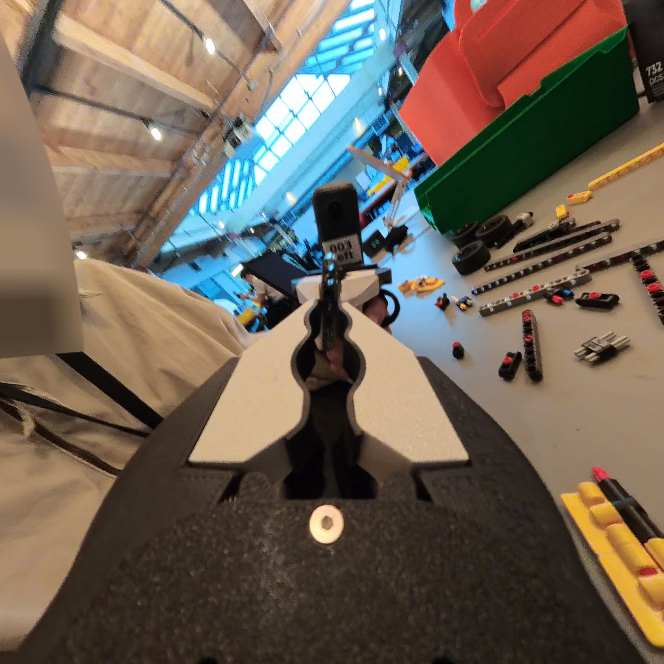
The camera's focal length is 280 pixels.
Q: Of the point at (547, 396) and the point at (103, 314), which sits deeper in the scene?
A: The point at (103, 314).
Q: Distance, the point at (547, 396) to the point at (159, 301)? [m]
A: About 0.432 m.
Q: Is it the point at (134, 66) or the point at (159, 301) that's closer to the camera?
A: The point at (159, 301).
